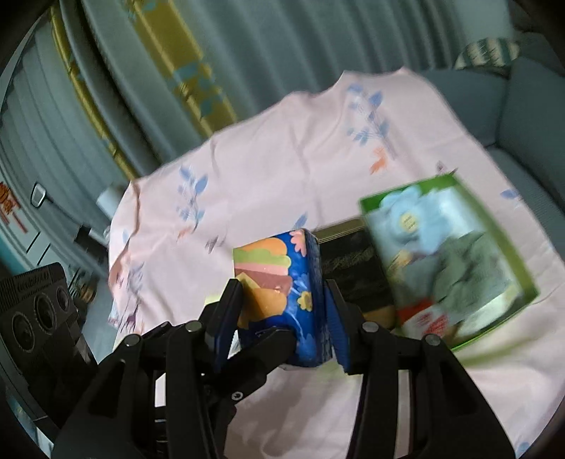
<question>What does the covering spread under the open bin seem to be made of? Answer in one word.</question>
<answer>Fabric</answer>
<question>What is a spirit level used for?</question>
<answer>A spirit level is used to check whether a surface is perfectly horizontal or vertical.</answer>
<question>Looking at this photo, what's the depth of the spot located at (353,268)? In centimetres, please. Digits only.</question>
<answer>23.7</answer>
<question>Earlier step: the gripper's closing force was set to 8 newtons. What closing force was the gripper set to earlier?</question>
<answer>The gripper's closing force was set to 8 newtons.</answer>
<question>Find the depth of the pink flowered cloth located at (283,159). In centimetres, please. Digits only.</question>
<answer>54.8</answer>
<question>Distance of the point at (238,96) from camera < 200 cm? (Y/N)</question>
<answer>Y.</answer>
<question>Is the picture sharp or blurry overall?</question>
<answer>Slightly soft and blurry</answer>
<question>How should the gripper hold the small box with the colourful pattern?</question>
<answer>Grip it gently by its opposite sides so that it doesn't get crushed.</answer>
